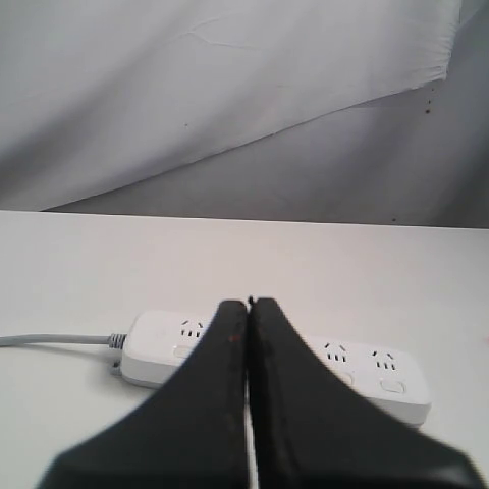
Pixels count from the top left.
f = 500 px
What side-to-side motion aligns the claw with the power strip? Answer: right 0.113 m
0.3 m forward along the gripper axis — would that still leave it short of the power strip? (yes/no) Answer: no
